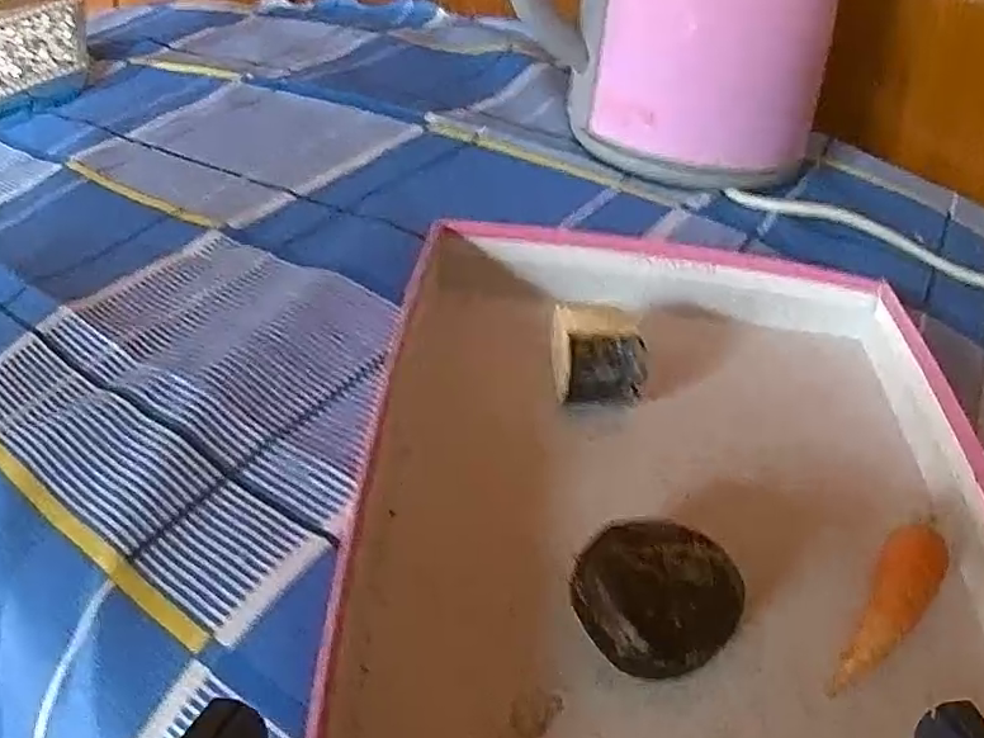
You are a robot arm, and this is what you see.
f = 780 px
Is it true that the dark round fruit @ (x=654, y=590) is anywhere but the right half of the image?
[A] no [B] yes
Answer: A
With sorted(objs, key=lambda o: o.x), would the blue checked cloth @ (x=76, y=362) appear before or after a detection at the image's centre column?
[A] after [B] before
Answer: B
